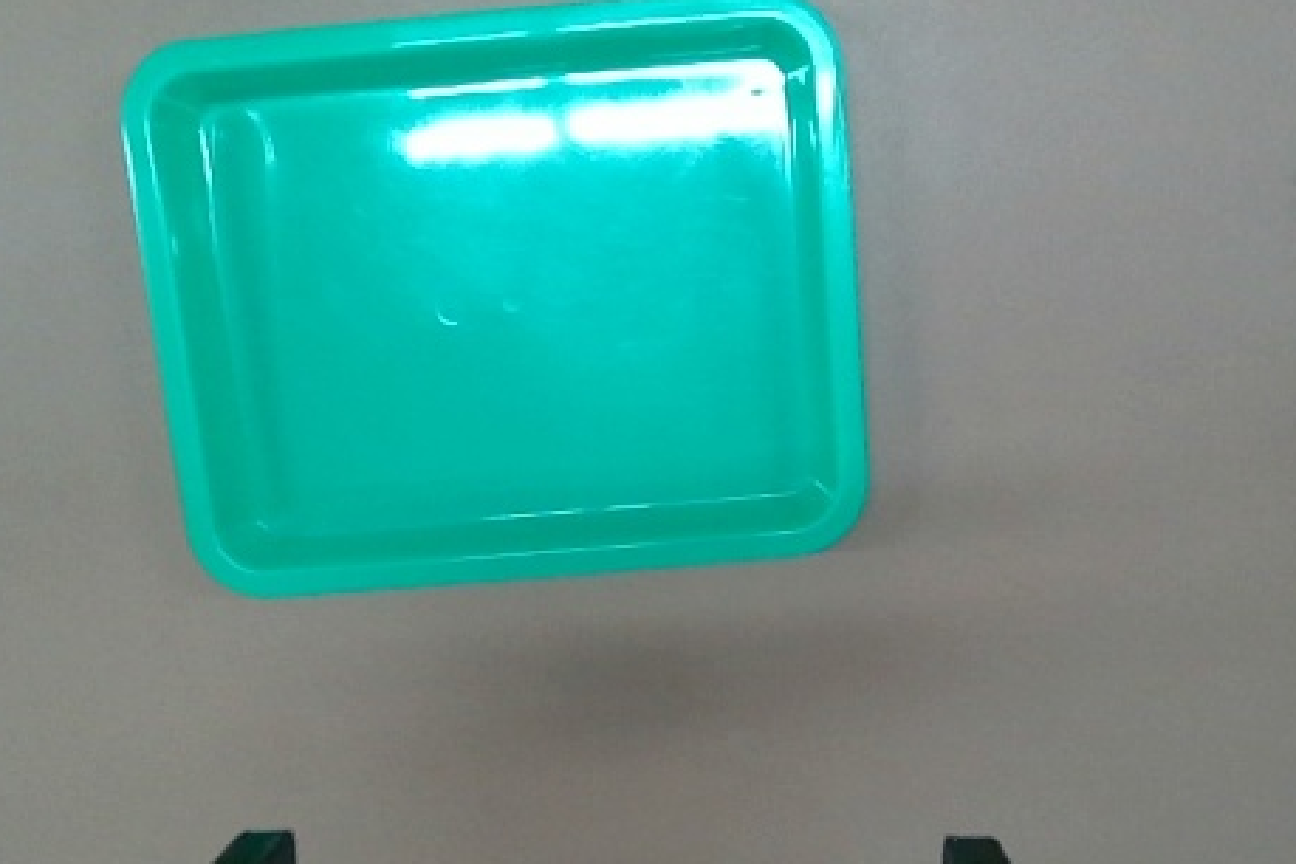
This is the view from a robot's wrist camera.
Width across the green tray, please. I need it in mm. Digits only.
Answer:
330
